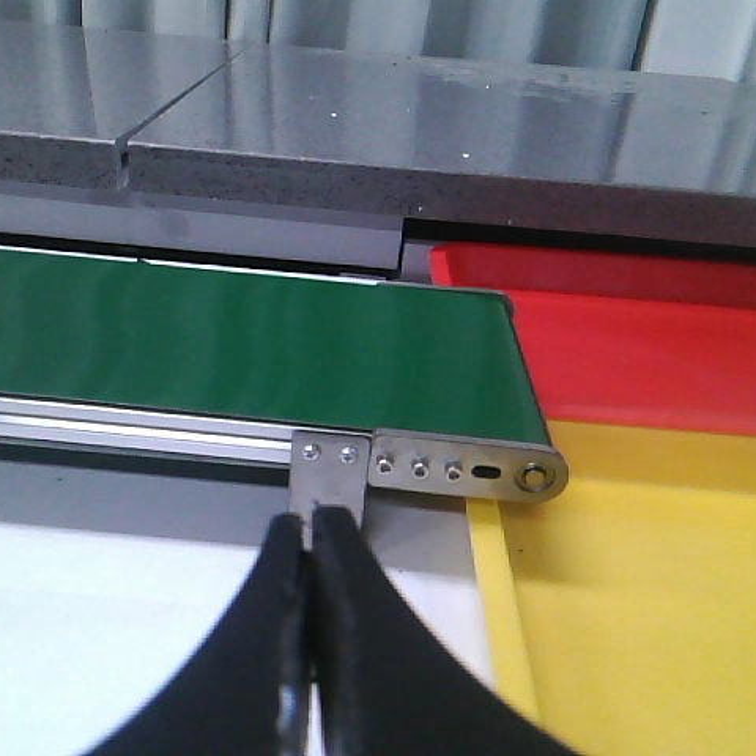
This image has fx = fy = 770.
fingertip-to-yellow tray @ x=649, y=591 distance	10.9 inches.
